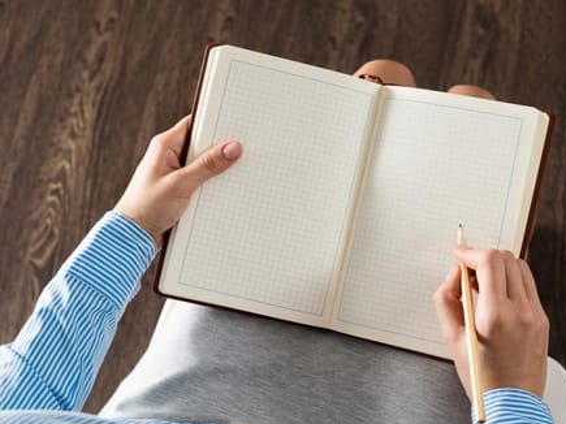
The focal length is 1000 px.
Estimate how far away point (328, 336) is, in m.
0.88
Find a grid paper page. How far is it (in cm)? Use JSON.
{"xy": [279, 190], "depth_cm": 85.7}
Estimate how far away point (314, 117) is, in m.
0.85
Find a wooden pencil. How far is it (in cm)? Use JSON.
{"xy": [470, 332], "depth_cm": 76.0}
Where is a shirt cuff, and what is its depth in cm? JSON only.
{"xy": [113, 258], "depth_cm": 83.6}
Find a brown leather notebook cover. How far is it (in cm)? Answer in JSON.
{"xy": [185, 156], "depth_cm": 86.3}
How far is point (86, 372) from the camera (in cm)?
81.6
